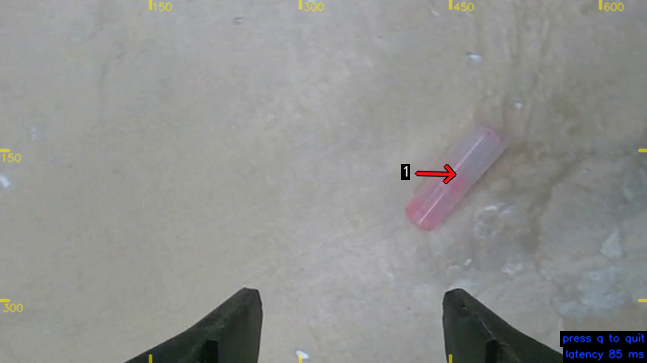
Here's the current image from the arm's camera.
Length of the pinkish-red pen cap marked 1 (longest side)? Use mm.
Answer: 43 mm
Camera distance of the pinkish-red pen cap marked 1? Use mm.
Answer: 175 mm
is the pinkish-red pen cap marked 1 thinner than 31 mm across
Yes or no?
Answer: Yes
